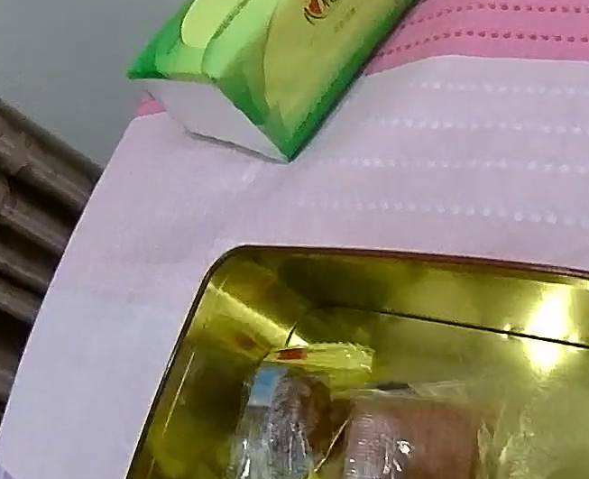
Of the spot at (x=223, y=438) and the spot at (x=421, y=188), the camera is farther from the spot at (x=421, y=188).
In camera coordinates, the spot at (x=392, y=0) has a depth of 10.2 inches.
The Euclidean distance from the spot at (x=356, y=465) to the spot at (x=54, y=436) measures 8.1 inches.
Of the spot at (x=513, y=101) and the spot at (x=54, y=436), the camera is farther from the spot at (x=54, y=436).
